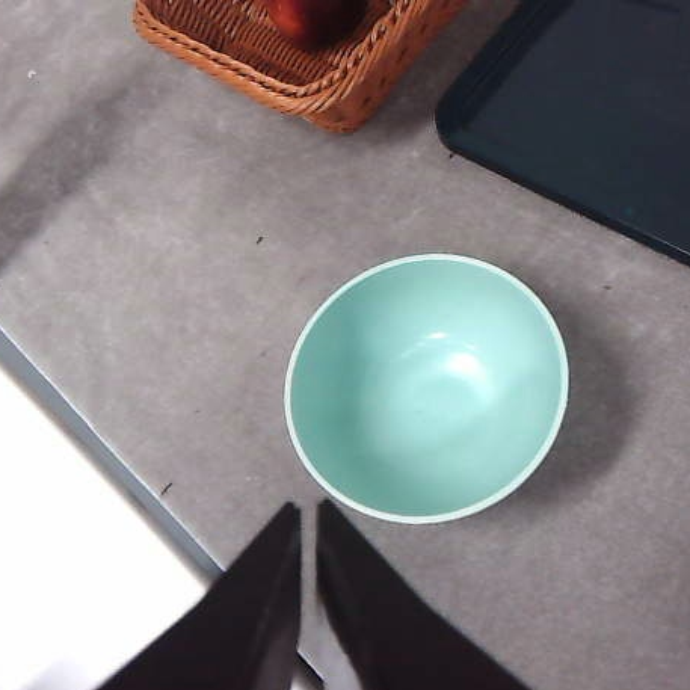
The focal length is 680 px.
How wide is the bowl, so I know how far to open the claw? Give it in meters. A rough figure will do.

0.12 m, roughly.

What's the depth of the bowl in this frame? Give it in meters. A rough figure will do.

I'd say 0.34 m.

